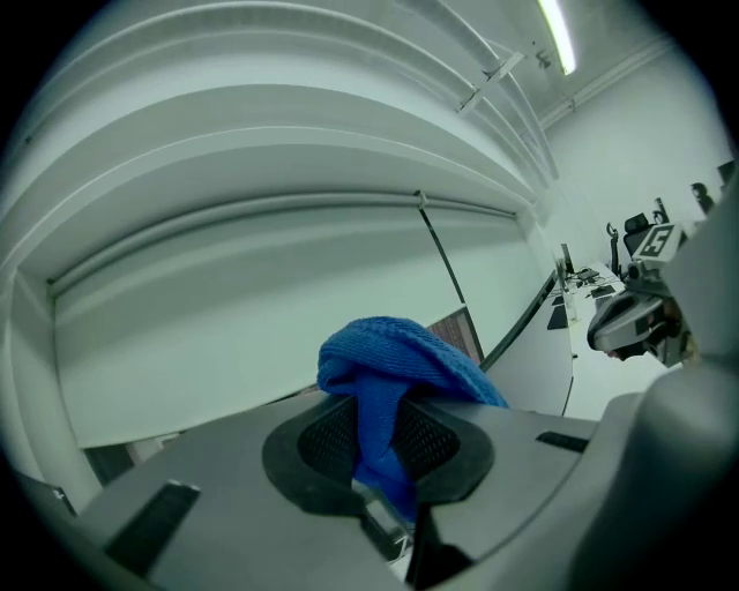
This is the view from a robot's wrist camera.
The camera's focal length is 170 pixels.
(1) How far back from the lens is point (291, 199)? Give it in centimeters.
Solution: 53.0 cm
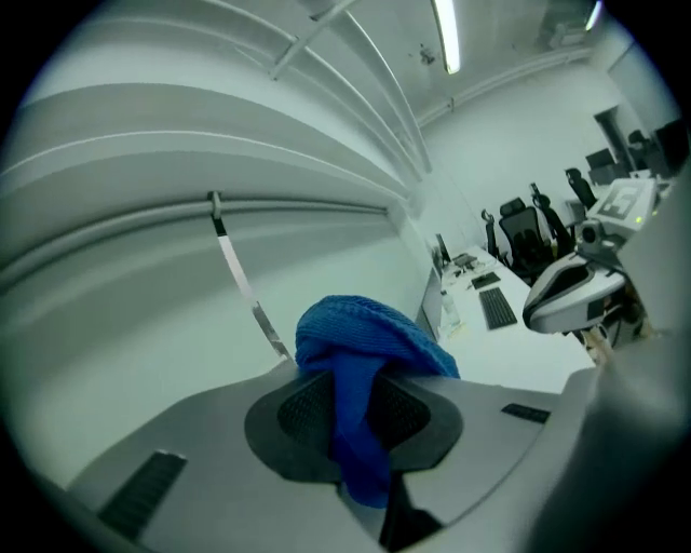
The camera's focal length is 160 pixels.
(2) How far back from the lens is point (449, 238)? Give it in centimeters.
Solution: 241.4 cm
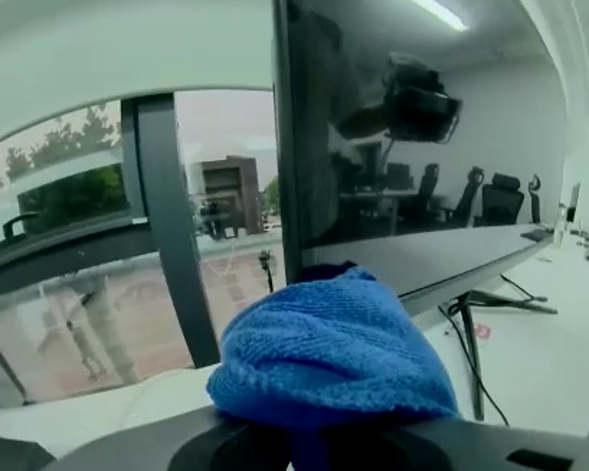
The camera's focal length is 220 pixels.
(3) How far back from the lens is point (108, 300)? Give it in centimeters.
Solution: 44.5 cm
